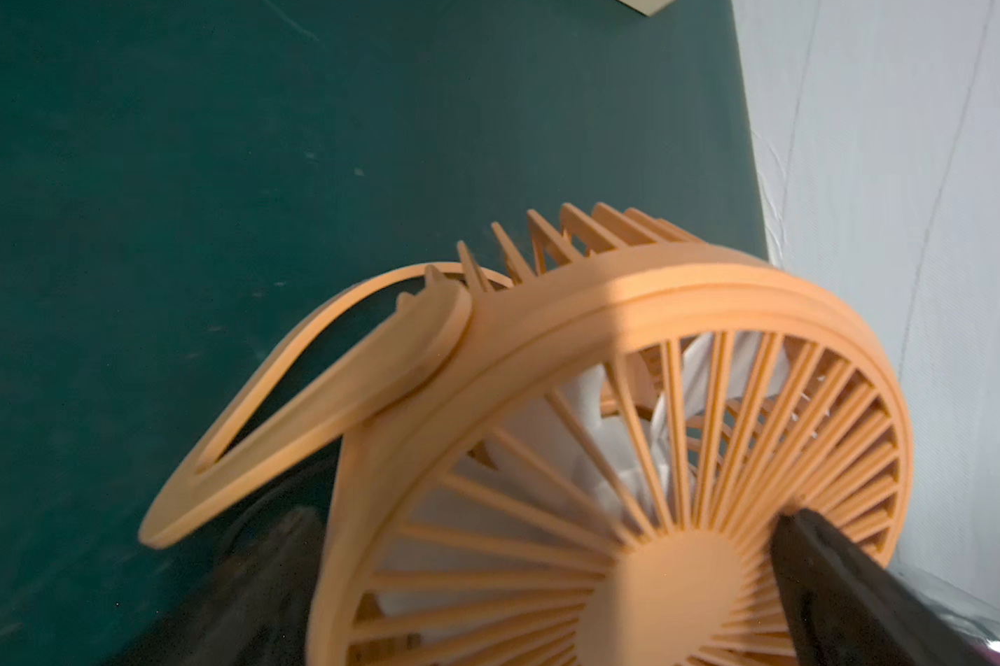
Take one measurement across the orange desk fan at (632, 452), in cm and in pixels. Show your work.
Real size ≈ 16.5 cm
Edge pixels: (190, 452), (911, 452)
Size in the image = 911 - 190 = 721 px
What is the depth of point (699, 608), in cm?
9.3
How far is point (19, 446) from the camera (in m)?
0.101
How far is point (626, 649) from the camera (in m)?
0.091
